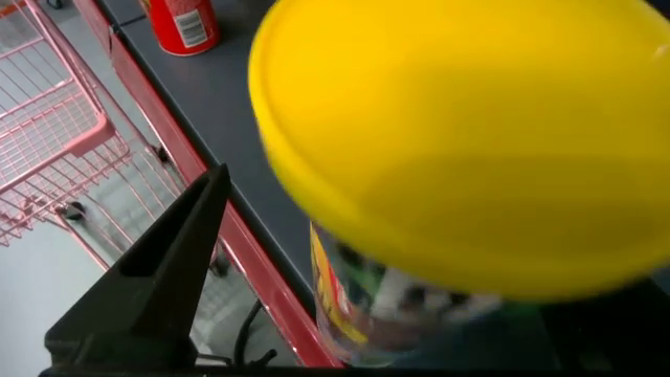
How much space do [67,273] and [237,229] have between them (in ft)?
4.065

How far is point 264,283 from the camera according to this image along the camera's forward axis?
0.828 ft

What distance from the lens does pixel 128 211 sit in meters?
1.237

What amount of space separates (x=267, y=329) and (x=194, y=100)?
2.912ft

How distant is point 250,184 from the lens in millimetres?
280

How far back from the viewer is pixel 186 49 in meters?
0.354

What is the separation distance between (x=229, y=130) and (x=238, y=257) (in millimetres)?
115

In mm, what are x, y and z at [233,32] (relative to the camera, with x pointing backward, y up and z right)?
(-385, 176, -115)

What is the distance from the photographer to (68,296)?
44.04 inches

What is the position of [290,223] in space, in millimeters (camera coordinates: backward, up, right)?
(-263, -26, -35)

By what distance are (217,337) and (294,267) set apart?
0.976m

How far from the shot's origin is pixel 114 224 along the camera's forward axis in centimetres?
119.7

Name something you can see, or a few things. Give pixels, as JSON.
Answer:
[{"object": "pink wire cart", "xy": [52, 125]}]

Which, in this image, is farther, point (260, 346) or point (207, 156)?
point (260, 346)

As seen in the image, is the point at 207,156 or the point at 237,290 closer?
the point at 207,156

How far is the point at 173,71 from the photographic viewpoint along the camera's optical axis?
0.351m

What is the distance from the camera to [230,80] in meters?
0.346

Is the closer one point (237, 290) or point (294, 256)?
point (294, 256)
